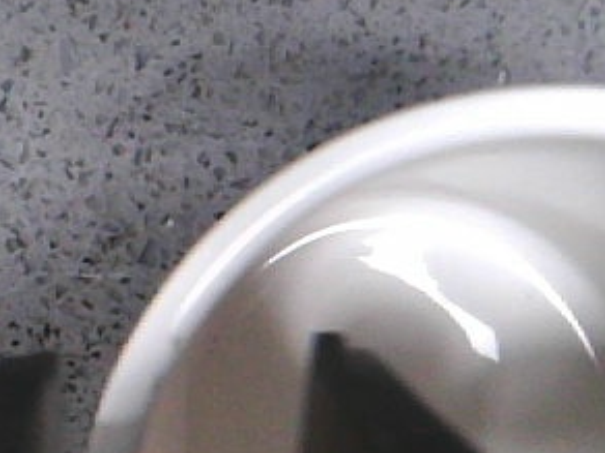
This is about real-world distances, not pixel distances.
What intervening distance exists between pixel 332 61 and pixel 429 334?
0.051 m

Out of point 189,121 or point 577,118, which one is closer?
point 577,118

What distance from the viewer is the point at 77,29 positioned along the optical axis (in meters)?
0.179

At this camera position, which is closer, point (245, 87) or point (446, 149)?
point (446, 149)

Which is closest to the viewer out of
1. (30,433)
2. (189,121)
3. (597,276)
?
(30,433)

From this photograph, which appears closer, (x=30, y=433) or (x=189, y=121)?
(x=30, y=433)

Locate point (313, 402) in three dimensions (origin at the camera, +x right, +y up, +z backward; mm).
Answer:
(1, -20, -116)

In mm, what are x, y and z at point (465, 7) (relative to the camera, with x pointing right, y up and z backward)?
(29, 40, -187)

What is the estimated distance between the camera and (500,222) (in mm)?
161

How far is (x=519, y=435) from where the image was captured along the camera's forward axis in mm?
172

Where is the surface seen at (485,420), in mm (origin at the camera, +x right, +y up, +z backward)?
(29, -32, -172)

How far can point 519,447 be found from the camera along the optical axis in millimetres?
172

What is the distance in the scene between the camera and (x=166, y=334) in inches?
3.75

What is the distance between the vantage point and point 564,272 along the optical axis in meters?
0.163

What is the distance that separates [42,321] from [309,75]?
0.214 feet

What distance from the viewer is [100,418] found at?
0.312 feet

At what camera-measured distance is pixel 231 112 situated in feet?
0.596

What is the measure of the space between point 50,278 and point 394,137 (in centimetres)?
9.8

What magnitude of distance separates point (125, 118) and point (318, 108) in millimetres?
35

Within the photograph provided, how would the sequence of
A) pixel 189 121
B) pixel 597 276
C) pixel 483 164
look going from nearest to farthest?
pixel 483 164 < pixel 597 276 < pixel 189 121

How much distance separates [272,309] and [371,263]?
0.018 m

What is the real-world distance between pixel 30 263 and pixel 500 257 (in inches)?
3.16

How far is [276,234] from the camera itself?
9.8 cm
